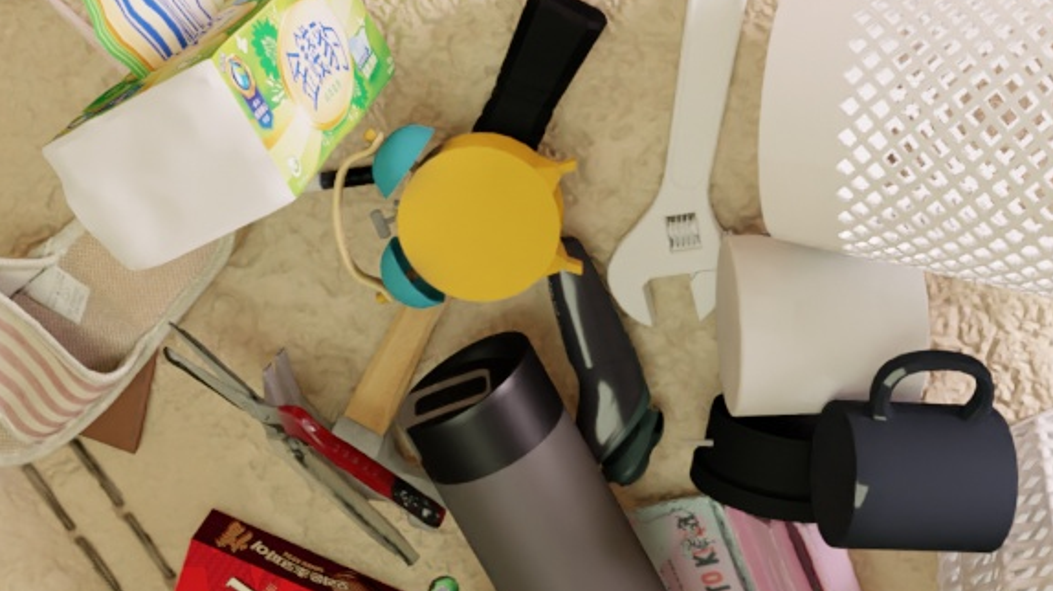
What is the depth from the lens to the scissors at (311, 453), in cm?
94.8
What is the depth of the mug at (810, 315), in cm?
86.3
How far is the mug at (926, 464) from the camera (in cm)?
79.9
